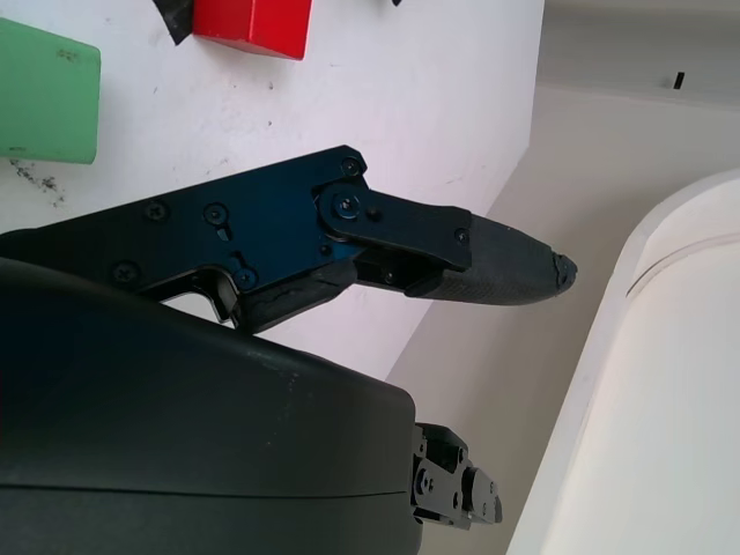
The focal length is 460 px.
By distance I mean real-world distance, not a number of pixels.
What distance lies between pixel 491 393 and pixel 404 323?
0.415 metres

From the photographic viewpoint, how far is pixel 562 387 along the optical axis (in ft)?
3.284

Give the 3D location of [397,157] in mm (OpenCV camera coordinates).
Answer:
(20, -138, 518)

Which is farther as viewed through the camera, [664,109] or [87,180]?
[664,109]

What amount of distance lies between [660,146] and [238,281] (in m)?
1.582

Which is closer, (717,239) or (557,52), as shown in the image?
(717,239)

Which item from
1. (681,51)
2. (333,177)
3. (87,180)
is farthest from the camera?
(681,51)

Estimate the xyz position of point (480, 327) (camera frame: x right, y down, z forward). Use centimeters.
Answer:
(24.6, 11.8, 111.1)

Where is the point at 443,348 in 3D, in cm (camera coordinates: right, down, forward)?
(15.3, 16.6, 109.3)

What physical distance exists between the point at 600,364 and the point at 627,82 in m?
1.196

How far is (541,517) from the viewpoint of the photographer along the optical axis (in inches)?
26.35

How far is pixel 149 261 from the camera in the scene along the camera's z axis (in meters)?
0.076

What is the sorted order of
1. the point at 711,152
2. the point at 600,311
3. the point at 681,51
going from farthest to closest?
1. the point at 681,51
2. the point at 711,152
3. the point at 600,311

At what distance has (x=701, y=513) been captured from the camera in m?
0.784

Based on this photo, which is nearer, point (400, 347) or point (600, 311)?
point (400, 347)

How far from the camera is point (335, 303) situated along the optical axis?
51.1 cm

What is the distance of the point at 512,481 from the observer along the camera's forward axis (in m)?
0.905

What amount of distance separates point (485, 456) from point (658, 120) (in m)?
1.176

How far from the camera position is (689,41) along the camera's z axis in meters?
1.604

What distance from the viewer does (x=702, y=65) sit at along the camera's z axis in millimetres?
1519

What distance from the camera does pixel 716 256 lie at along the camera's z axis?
114.2 centimetres

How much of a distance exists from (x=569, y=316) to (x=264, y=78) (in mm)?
977

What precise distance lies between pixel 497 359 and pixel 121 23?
978 millimetres
